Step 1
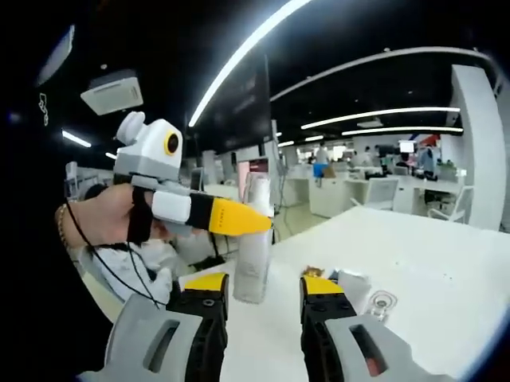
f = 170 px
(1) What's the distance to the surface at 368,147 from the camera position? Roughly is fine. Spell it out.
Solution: Four hundred ninety-five centimetres.
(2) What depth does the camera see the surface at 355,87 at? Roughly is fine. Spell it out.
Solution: Two hundred seventy-seven centimetres.
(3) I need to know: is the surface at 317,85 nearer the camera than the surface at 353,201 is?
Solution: No.
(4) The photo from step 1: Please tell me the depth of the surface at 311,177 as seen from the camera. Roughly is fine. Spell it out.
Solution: Three hundred twelve centimetres.
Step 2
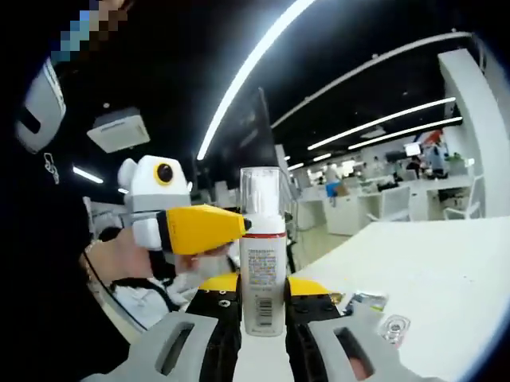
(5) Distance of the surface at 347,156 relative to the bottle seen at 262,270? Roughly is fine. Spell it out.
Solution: Six hundred forty-one centimetres.
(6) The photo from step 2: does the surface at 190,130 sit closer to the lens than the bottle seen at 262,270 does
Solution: No.
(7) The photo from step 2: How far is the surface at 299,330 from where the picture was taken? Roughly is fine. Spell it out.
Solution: Five centimetres.
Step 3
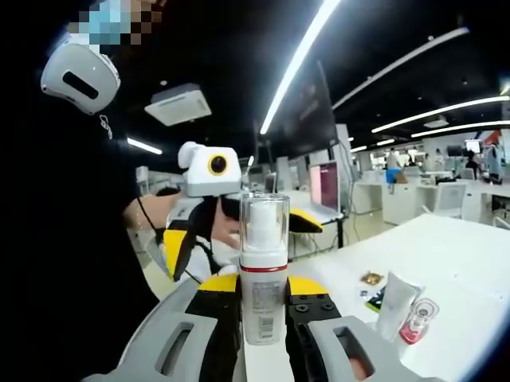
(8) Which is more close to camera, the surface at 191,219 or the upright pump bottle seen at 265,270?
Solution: The upright pump bottle seen at 265,270.
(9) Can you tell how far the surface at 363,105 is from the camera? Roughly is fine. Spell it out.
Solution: Three hundred thirty-six centimetres.
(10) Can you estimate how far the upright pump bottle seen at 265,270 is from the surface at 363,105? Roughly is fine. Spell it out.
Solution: Four hundred eighty-one centimetres.
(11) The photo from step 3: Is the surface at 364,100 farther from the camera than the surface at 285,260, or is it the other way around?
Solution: The surface at 364,100.
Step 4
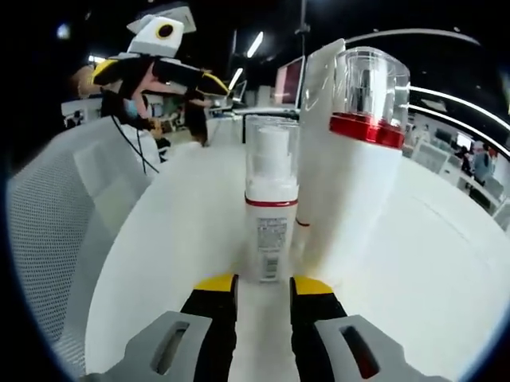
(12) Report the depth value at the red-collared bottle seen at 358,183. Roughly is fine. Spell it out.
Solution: Seven centimetres.
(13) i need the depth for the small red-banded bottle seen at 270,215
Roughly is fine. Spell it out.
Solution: Nine centimetres.
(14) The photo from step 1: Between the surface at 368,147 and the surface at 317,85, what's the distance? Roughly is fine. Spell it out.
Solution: Three hundred thirty centimetres.
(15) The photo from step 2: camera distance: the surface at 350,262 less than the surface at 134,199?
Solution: No.
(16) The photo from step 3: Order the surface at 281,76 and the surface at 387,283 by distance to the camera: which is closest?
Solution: The surface at 387,283.
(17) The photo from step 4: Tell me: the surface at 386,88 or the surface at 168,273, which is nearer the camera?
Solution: The surface at 386,88.
